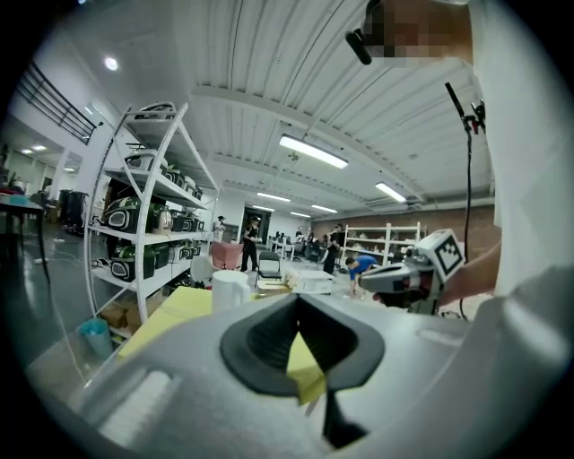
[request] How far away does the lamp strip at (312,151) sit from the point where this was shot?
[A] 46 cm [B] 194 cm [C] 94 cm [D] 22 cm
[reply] [B] 194 cm
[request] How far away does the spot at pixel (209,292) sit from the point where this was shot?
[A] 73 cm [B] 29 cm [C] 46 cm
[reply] [A] 73 cm
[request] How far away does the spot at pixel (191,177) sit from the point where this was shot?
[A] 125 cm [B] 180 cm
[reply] [B] 180 cm
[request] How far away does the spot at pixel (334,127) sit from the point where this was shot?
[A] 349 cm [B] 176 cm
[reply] [B] 176 cm
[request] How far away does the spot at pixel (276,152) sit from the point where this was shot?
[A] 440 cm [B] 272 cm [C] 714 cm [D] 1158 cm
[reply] [B] 272 cm
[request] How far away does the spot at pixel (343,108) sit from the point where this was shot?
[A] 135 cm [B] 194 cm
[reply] [A] 135 cm
